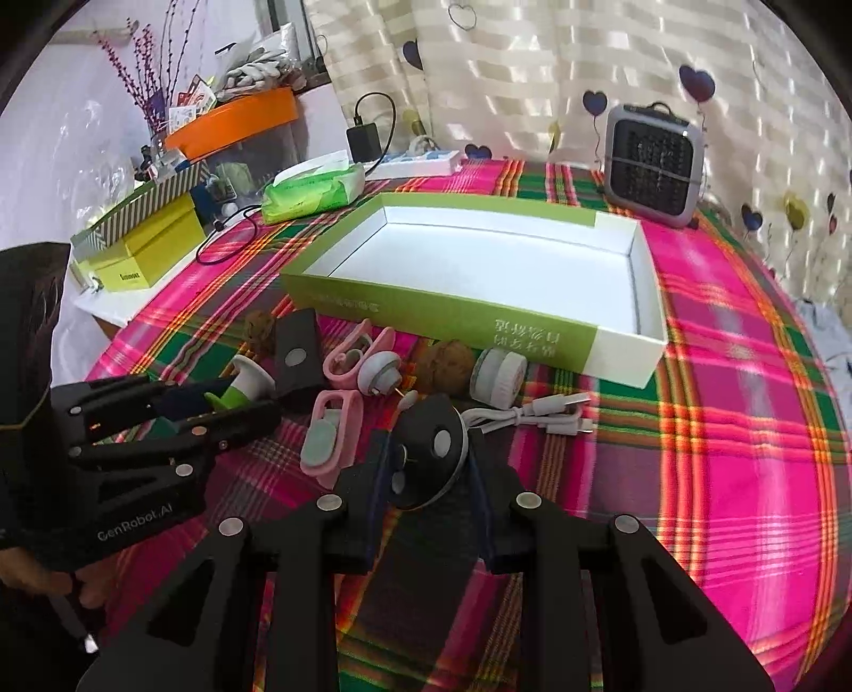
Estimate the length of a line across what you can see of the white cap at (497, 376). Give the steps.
Real size ≈ 2.6 cm
Opposite edges: (488, 405), (506, 350)
Size in pixels = √((506 - 488)² + (405 - 350)²) = 58 px
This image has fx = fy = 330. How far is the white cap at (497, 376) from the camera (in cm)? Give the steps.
Depth = focal length × real size / size in pixels = 330 × 2.6 / 58 = 14.8 cm
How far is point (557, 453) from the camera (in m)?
0.136
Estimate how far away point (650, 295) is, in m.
0.163
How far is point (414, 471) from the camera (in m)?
0.112
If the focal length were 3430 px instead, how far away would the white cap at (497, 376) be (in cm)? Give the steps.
Depth = focal length × real size / size in pixels = 3430 × 2.6 / 58 = 153.8 cm
